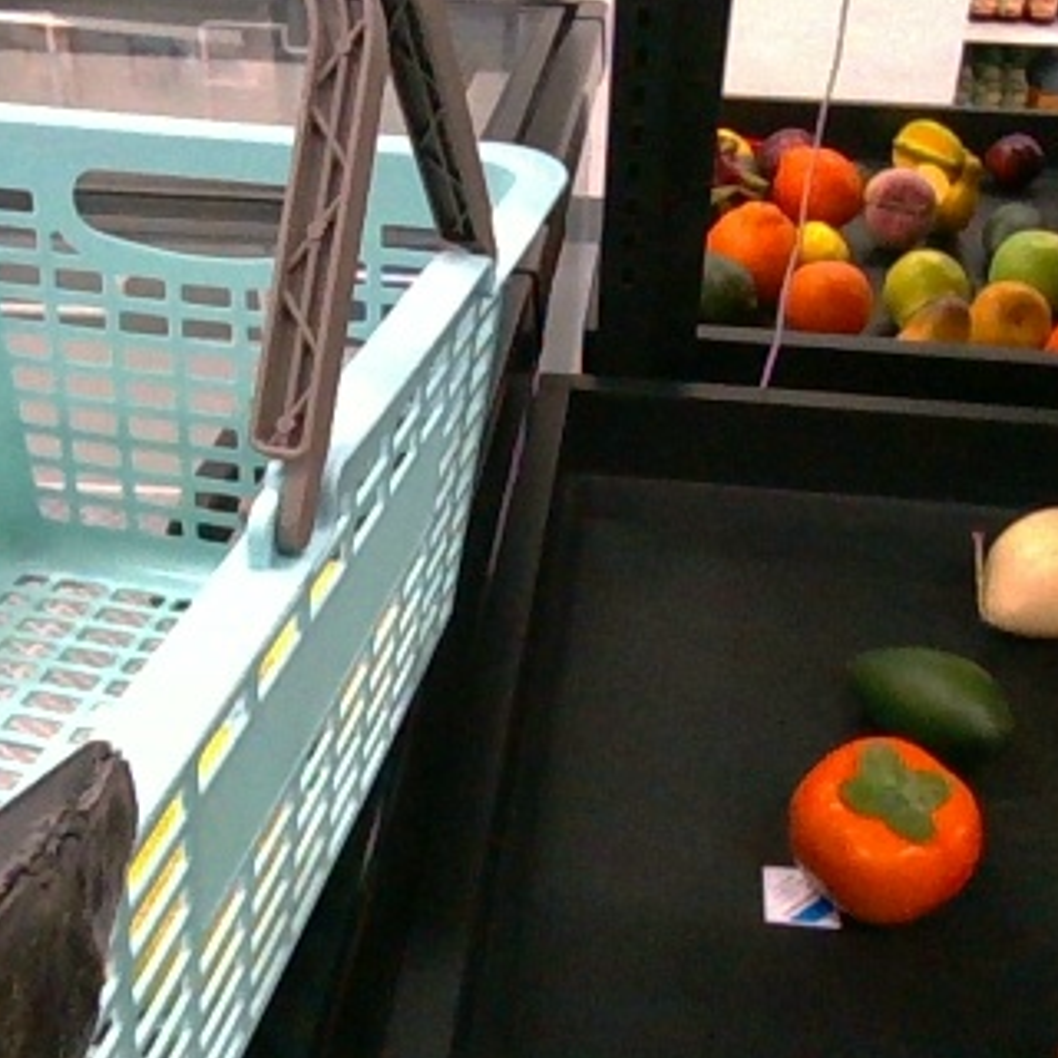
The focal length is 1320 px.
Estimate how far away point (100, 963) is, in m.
0.10
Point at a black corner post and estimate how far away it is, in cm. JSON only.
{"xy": [652, 332], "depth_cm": 92.7}
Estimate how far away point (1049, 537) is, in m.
0.79
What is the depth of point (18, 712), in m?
0.48
